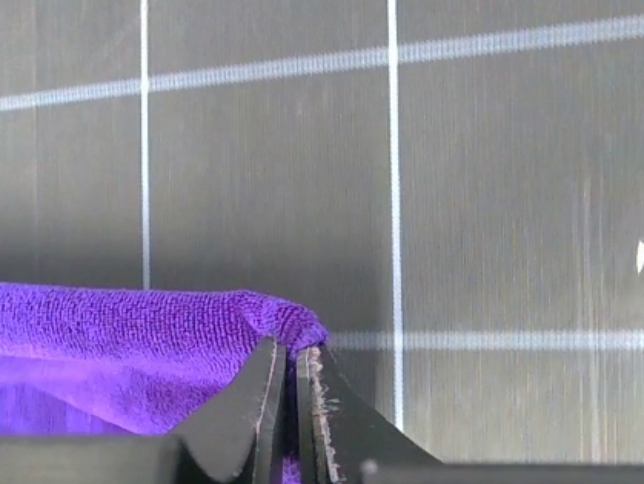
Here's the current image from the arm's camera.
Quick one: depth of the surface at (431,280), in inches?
8.8
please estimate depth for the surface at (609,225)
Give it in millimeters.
211
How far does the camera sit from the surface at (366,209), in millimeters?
231
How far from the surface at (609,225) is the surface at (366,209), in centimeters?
8.5
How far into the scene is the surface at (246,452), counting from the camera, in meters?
0.077
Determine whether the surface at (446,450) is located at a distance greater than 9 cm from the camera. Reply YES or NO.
YES
